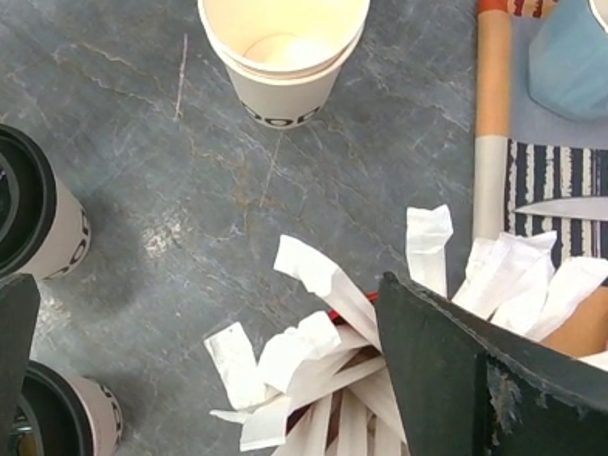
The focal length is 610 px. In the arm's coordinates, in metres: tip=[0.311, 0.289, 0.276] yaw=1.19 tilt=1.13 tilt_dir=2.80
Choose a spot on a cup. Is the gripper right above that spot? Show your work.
Cup: at (590, 44)
Where the gripper would land: (247, 341)
Error right in the image ≈ 0.192 m
Error up in the image ≈ 0.148 m
Image right, in the arm's axes = (cos(yaw), sin(yaw)) = (cos(1.19), sin(1.19)) = (0.372, 0.928)
Image up, in the arm's axes = (-sin(yaw), cos(yaw)) = (-0.928, 0.372)
Move = error right × image right + error up × image up = 0.192 × (0.372, 0.928) + 0.148 × (-0.928, 0.372) = (-0.066, 0.233) m
New position = tip + move = (0.311, 0.289) + (-0.066, 0.233) = (0.245, 0.522) m
Length of the move = √((-0.066)² + 0.233²) = 0.242 m
Lined up (within 0.02 m)? 0.242 ≥ 0.02, so no
